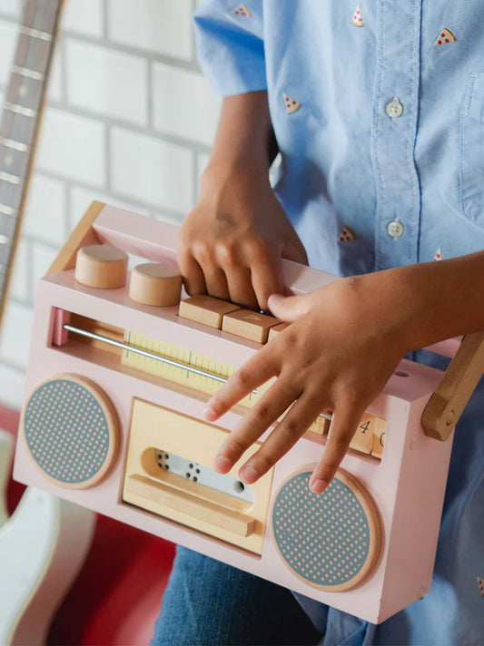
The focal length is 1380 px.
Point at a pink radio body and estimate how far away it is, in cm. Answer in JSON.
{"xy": [137, 391], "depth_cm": 78.4}
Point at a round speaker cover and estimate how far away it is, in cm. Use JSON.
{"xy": [327, 531], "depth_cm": 74.8}
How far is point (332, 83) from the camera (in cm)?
84.7
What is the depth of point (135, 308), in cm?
77.1
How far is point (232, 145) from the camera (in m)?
0.883
